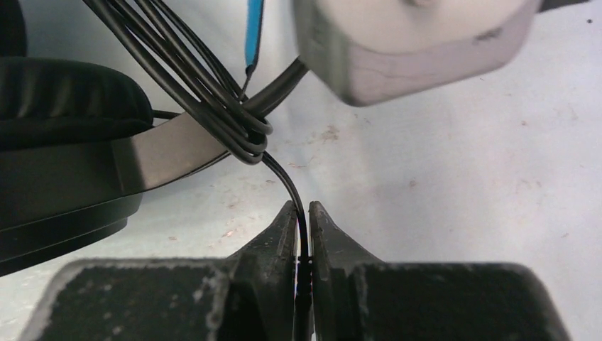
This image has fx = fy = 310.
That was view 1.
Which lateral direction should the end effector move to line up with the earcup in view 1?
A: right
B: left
B: left
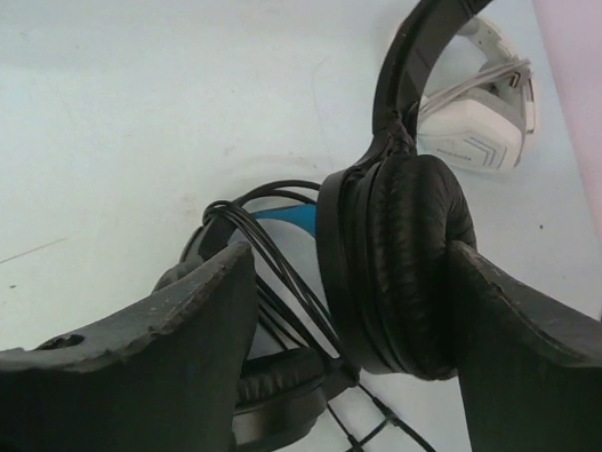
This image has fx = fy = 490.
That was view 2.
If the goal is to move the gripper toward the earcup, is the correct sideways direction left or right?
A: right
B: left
A: right
